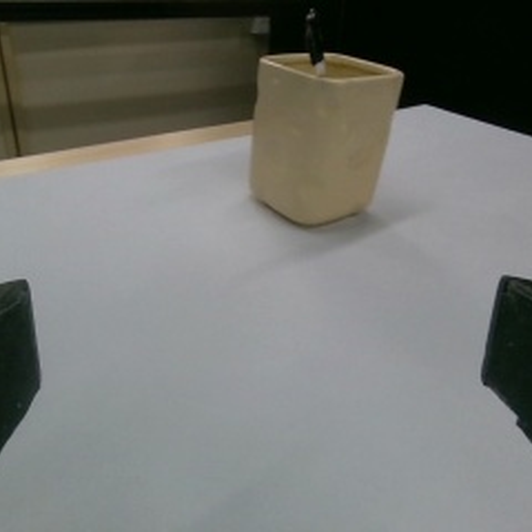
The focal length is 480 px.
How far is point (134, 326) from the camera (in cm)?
26.0
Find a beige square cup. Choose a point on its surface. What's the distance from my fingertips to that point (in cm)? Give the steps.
Where the fingertips would meet: pixel (254, 298), depth ≈ 11.4 cm
Beige square cup: pixel (322, 123), depth ≈ 31.3 cm
Ahead = object depth − fingertip depth = 31.3 − 11.4 = 19.9 cm
Right of the fingertips ≈ 6.1 cm
Down from the fingertips ≈ -10.1 cm
Straight-line distance = √(ahead² + right² + down²) = √(19.9² + 6.1² + (-10.1)²) = 23.1 cm
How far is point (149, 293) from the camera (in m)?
0.285
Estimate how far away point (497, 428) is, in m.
0.215
